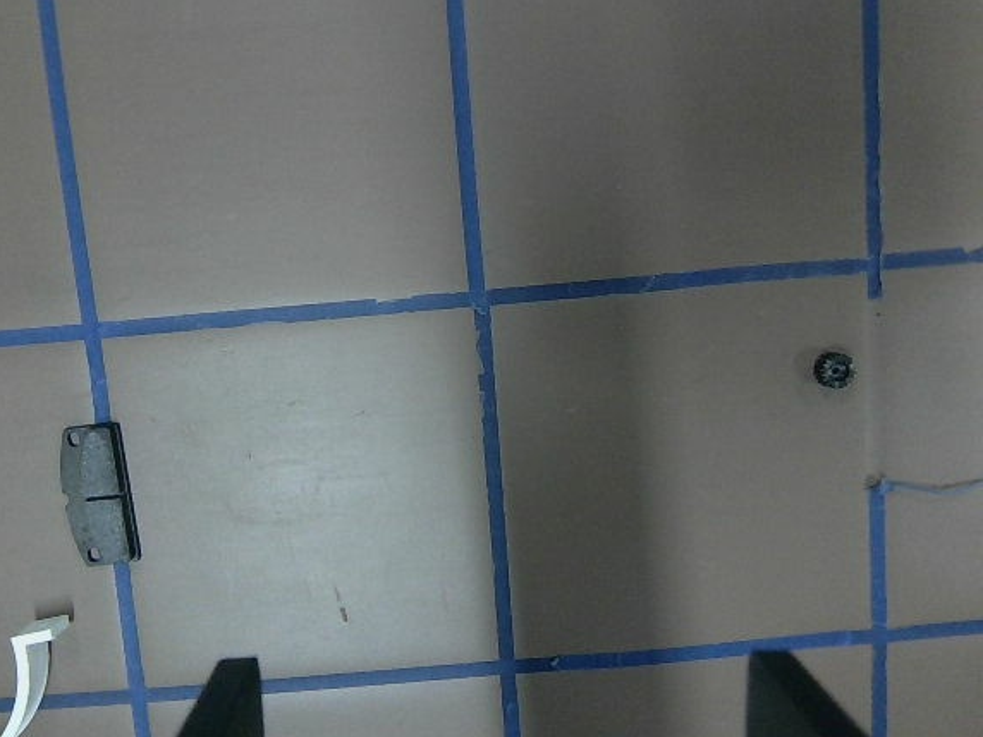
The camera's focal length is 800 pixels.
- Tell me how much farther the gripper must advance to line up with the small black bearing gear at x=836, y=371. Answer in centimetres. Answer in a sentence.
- The approach-axis offset between the TCP and the small black bearing gear at x=836, y=371 is 32.7 cm.
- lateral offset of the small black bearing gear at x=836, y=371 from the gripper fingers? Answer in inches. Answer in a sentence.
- Lining my fingers up with the small black bearing gear at x=836, y=371 takes a sideways move of 9.0 in to the right.
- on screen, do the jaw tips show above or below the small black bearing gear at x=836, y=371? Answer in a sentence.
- In the photo, the jaw tips are below the small black bearing gear at x=836, y=371.
